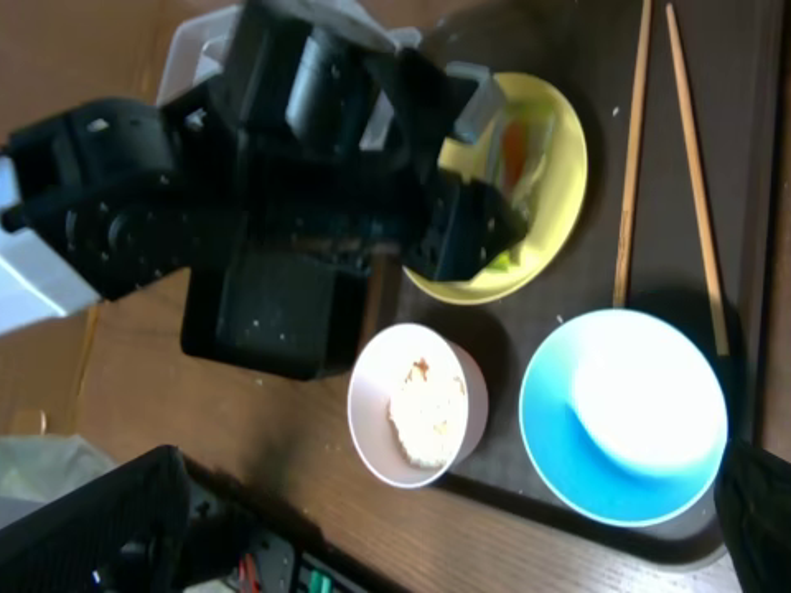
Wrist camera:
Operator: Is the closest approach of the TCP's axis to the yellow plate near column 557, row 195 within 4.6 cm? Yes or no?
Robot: no
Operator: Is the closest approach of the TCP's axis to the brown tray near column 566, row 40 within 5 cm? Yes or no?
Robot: no
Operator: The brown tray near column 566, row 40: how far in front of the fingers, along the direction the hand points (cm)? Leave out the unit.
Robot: 38.4
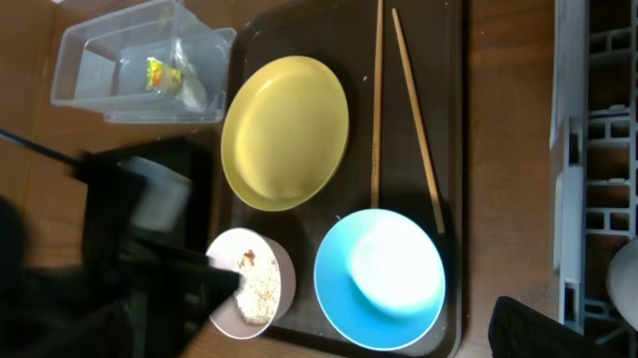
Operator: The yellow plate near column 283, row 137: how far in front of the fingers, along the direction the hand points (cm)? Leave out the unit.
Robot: 36.0
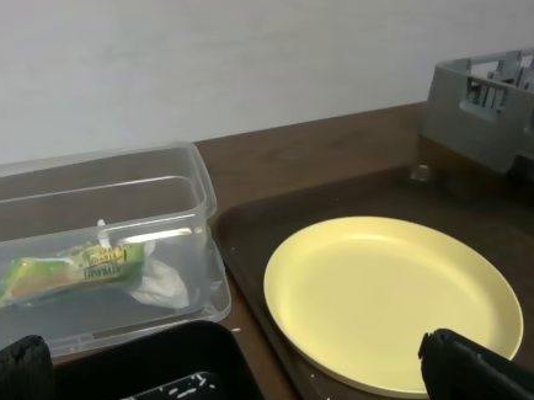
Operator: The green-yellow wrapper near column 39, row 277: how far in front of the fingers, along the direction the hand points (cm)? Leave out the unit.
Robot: 20.4
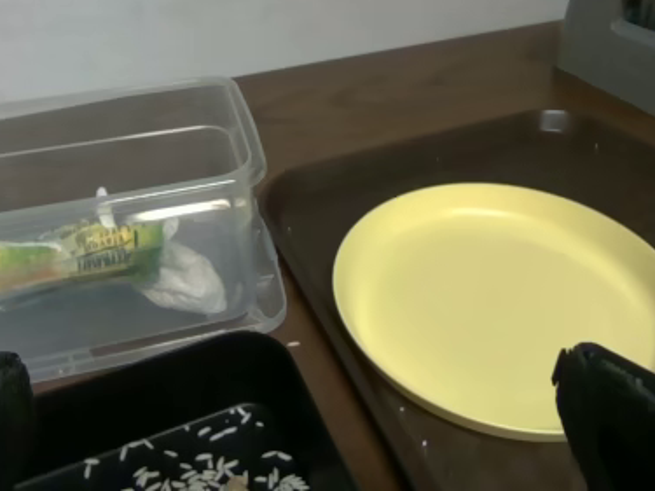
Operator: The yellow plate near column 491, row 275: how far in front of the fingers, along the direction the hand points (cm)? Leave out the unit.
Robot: 20.7
